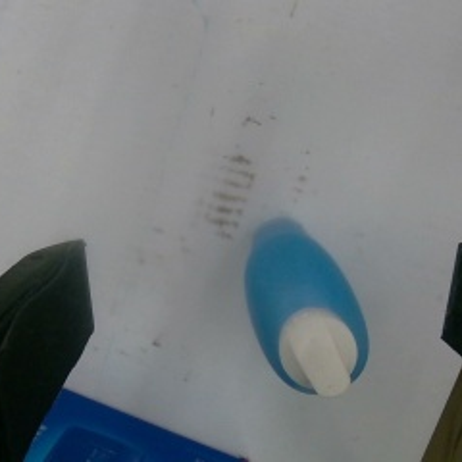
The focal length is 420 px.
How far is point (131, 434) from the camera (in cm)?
36.2
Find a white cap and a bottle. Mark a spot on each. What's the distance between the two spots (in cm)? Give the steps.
White cap: at (316, 341), depth ≈ 17.3 cm
Bottle: at (303, 305), depth ≈ 19.2 cm
Offset in the image plane ≈ 1.2 cm
Depth offset = 19.2 - 17.3 = 1.9 cm
Straight-line distance = √(offset in the image plane² + depth offset²) = √(1.2² + 1.9²) = 2.2 cm
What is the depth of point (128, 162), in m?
0.37
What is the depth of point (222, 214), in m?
0.36
